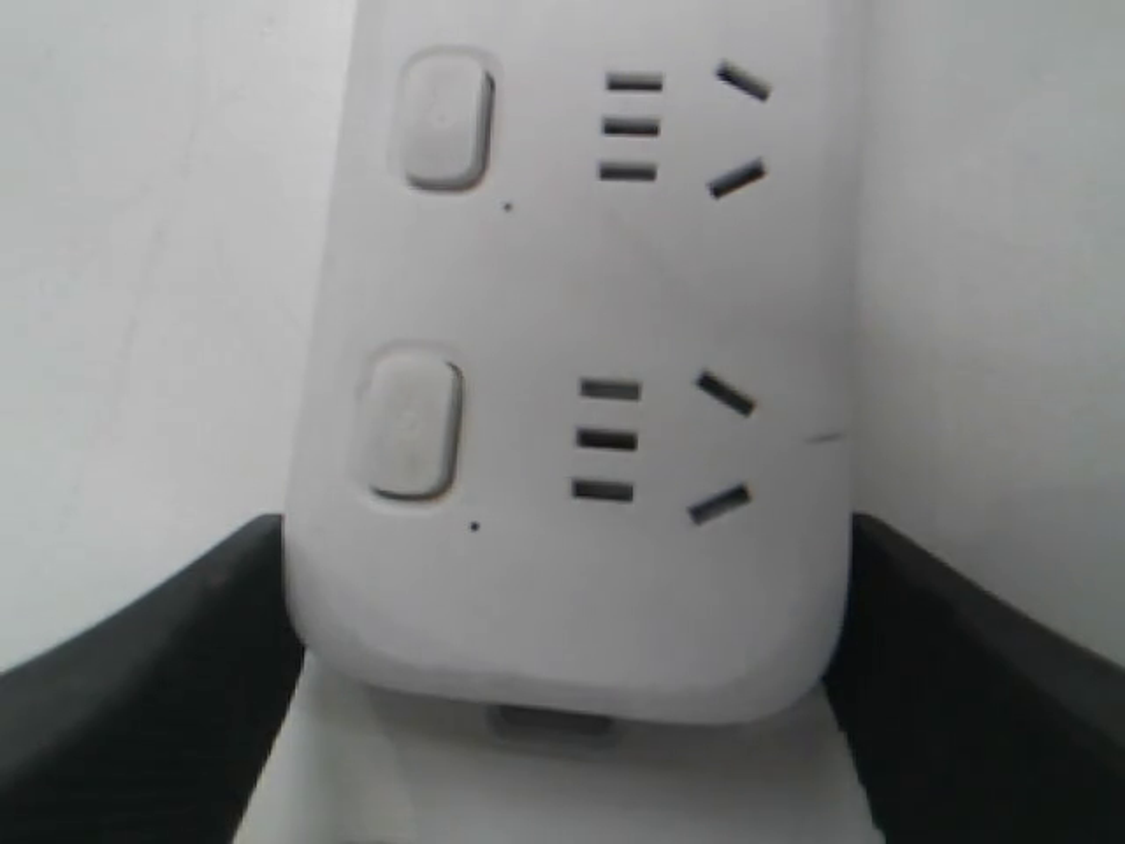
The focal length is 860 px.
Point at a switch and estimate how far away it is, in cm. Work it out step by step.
Location: (447, 88)
Edge pixels: (401, 119), (488, 125)
Size in the image = √((488 - 401)² + (125 - 119)²) = 87 px
Actual size ≈ 1.2 cm
Depth = focal length × actual size / size in the image = 860 × 1.2 / 87 = 11.9 cm
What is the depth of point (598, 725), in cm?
12.8
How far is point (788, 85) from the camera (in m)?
0.115
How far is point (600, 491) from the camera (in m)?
0.104
